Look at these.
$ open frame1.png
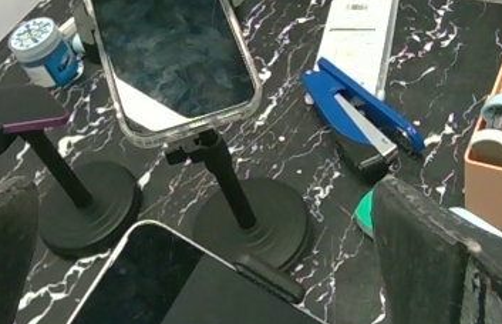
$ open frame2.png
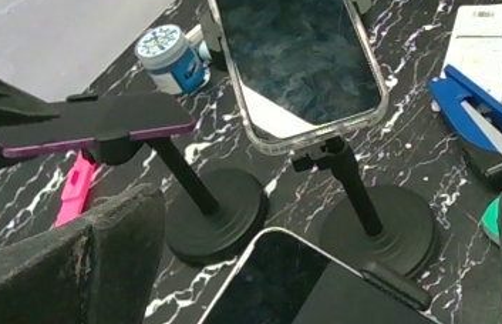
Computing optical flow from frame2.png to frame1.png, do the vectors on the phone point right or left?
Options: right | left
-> left
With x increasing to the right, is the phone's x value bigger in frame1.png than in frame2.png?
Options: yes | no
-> no
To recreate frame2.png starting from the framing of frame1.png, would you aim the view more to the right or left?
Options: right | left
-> left
